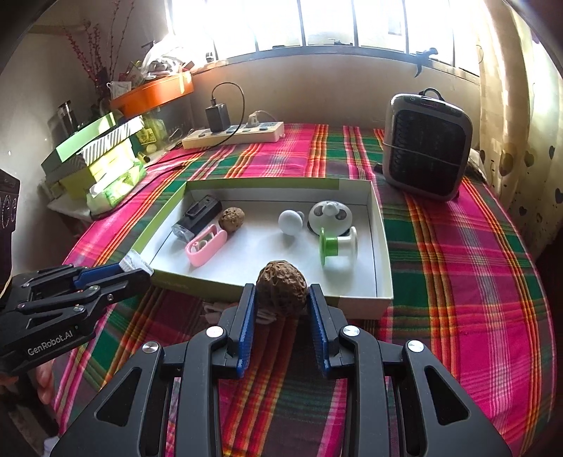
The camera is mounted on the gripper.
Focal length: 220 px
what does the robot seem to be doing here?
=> it seems to be moving a small round brown item with its gripper, either into or out of a tray.
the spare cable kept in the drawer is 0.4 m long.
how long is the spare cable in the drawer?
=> 0.4 m
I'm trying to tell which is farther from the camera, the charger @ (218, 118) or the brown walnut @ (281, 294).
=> The charger.
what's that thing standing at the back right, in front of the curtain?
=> a black boxy device with a grille front
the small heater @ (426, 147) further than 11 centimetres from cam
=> Yes.
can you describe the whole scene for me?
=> a table with a colorful plaid cloth sits by a bright window, with a green-rimmed white tray of small items in the middle. a gripper reaches in from the bottom and another robot arm comes in from the left. there's a power strip, a black boxy device and some stacked boxes toward the back.
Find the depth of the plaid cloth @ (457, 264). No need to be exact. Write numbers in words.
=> Seventeen centimetres.
